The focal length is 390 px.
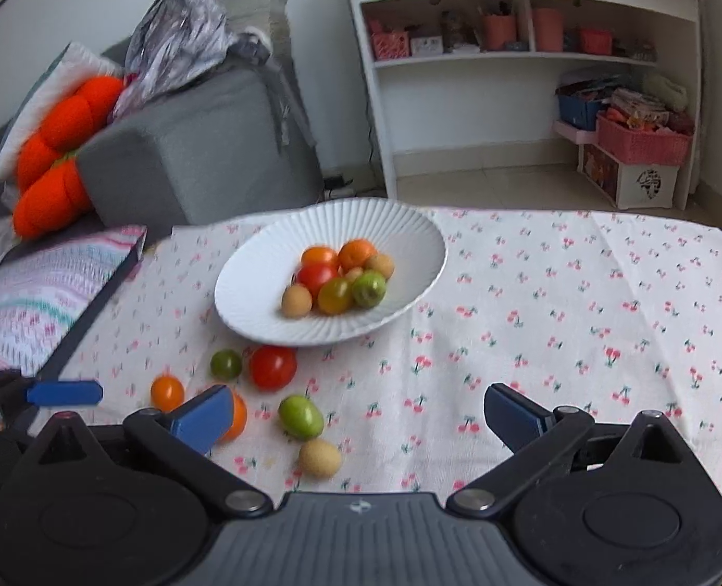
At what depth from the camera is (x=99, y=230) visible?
555 mm

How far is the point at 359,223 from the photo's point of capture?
39.9 centimetres

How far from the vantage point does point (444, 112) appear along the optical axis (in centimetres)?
121.5

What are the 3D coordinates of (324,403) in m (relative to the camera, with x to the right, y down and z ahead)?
(-0.026, 0.080, 0.271)

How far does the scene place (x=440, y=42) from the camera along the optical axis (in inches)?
37.27

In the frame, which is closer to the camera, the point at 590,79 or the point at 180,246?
the point at 180,246

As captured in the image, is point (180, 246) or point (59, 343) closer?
point (59, 343)

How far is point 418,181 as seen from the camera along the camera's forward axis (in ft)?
4.312

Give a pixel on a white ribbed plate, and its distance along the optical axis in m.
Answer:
[258,303], 0.335 m

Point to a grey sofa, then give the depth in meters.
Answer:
(196, 152), 0.542 meters

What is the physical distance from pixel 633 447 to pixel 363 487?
0.607ft

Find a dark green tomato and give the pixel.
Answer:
[225,364]

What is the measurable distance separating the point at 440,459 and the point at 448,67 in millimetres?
1253

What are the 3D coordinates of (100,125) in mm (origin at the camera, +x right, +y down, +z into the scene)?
(-590, -383, 672)

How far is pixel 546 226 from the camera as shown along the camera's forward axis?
0.384m

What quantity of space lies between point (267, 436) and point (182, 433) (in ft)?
0.590

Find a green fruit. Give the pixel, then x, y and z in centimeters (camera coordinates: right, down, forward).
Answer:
(301, 416), at (-3.9, 8.0, 24.1)

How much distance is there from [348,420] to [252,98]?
73.3 cm

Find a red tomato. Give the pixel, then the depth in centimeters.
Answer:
(272,367), 27.6 centimeters

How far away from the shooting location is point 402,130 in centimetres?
127.5

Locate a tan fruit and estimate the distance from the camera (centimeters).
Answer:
(319,458), 21.7 centimeters

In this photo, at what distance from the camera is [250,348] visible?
1.077 feet
